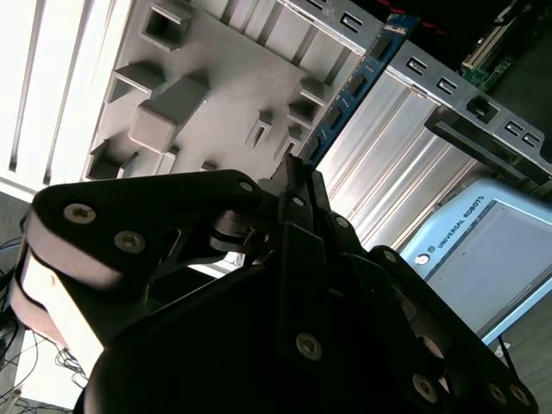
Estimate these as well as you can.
If I'm looking through this camera, how far away is the point at (251, 266)?
Answer: About 91 millimeters
What's the length of the vector from the point at (251, 266) to the point at (439, 63)?
Answer: About 166 millimeters
What distance separates the point at (249, 260) from the camera?
Answer: About 115 millimeters
